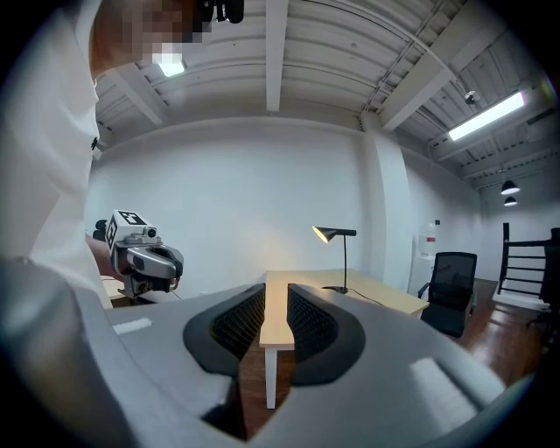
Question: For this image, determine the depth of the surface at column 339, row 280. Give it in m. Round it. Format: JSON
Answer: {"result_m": 1.0}

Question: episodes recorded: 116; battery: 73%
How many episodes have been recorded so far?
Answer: So far, 116 episodes have been recorded.

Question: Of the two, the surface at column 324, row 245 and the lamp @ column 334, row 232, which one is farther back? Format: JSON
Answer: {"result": "surface at column 324, row 245"}

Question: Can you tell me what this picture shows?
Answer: A wide-angle view past gripper jaws shows a white-walled room with a lit desk lamp on a wooden table, a black office chair, and a person in white at the left holding another gripper-like device.

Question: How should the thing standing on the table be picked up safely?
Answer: Grip the desk lamp by its thin stem or base, keep clear of the warm shade, and mind the cord.

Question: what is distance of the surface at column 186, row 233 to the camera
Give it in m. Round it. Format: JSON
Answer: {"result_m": 1.3}

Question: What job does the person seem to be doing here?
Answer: Possibly setting up or moving hand-held grippers

